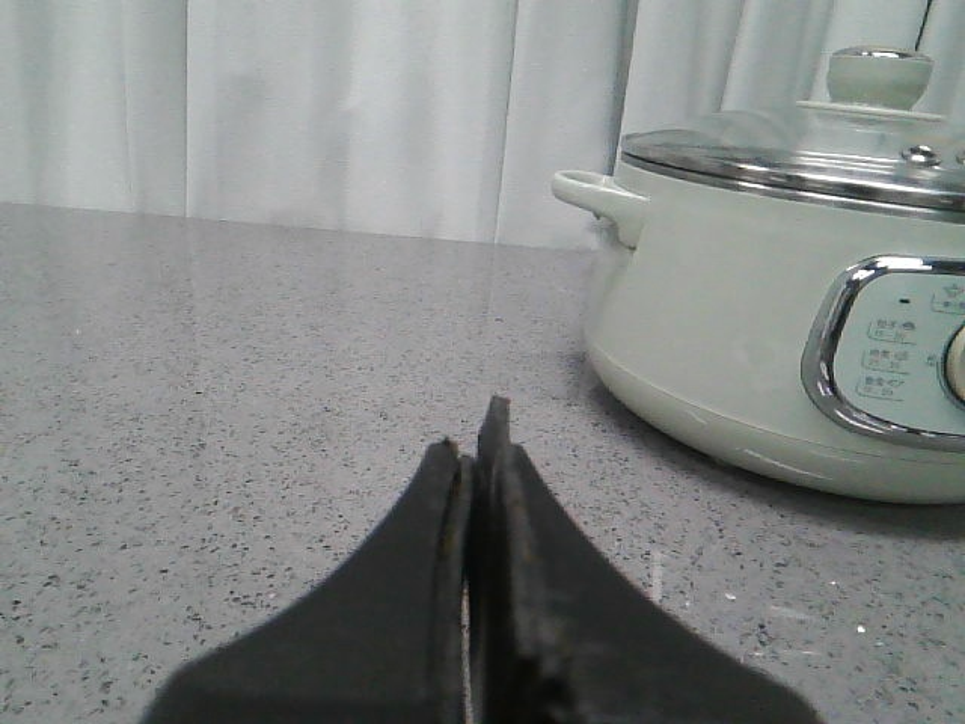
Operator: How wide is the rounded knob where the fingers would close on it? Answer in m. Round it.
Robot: around 0.03 meters
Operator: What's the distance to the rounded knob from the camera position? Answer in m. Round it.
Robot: around 0.35 meters
